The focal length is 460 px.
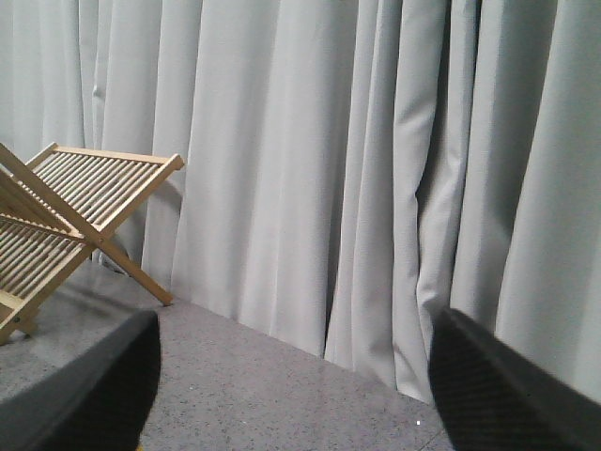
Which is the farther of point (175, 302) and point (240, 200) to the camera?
point (175, 302)

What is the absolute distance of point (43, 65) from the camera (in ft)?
4.03

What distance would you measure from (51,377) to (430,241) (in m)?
0.49

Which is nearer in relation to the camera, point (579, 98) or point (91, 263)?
point (579, 98)

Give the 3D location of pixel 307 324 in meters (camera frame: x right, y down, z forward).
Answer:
(0.006, 0.164, 0.692)

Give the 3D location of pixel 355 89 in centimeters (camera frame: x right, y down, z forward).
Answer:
(6.8, -16.6, 60.7)

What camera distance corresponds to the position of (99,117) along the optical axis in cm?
107.9

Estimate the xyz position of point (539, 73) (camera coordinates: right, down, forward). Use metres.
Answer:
(0.252, -0.152, 0.497)

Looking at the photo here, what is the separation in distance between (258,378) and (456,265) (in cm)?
28.8

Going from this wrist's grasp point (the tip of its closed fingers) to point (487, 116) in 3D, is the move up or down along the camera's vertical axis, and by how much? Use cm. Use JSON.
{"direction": "up", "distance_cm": 13.8}

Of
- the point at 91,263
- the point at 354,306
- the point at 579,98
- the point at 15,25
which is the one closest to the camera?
the point at 579,98

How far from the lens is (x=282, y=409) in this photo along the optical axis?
526 mm

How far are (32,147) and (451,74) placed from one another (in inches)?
47.88

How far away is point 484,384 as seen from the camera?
0.294 ft

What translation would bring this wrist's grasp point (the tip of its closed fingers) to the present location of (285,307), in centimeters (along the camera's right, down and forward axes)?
(-3.0, 11.2, 60.2)

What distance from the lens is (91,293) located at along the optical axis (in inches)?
34.41

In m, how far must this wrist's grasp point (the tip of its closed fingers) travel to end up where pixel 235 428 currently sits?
0.42

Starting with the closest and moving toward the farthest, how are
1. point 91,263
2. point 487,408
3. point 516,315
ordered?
point 487,408 < point 516,315 < point 91,263

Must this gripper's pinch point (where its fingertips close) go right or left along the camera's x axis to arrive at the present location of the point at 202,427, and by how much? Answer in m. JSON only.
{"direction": "left", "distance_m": 0.105}

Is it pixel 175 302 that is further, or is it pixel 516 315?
pixel 175 302

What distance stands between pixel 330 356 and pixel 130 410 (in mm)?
603

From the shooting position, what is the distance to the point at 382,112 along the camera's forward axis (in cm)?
57.9

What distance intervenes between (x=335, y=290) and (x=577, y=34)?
424 millimetres

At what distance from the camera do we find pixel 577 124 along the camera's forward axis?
457 mm

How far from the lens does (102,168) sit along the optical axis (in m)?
0.93

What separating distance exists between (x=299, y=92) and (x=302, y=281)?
0.28m

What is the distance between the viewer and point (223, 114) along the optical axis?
31.12 inches
